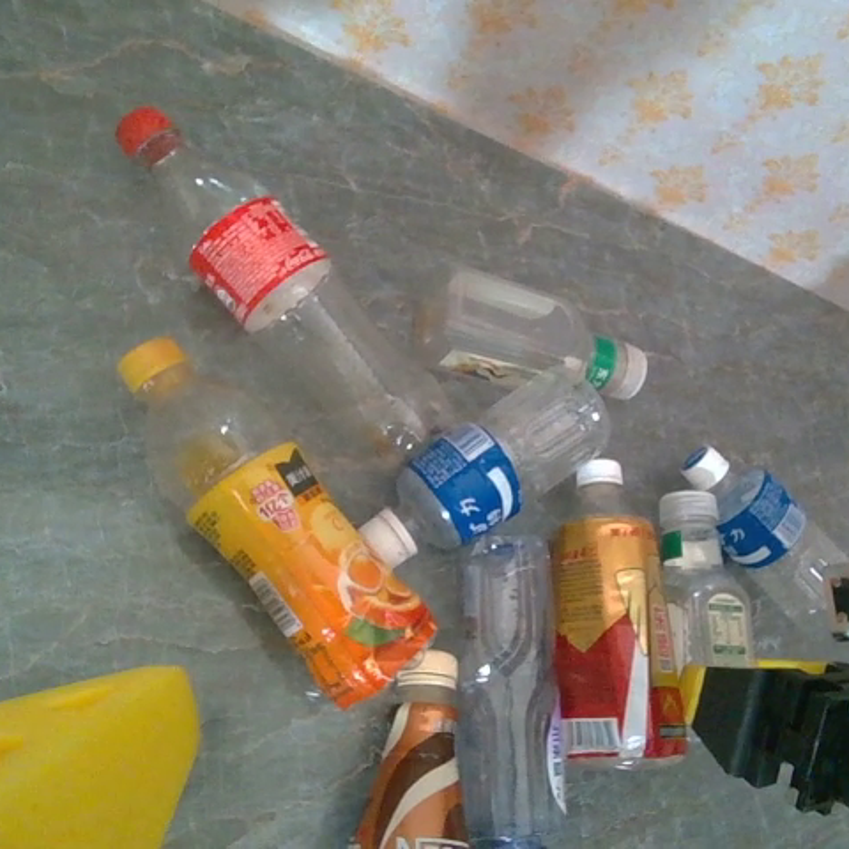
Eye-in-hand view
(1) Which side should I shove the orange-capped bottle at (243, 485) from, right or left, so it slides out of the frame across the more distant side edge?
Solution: left
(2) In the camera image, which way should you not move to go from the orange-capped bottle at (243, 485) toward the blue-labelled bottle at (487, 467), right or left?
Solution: left
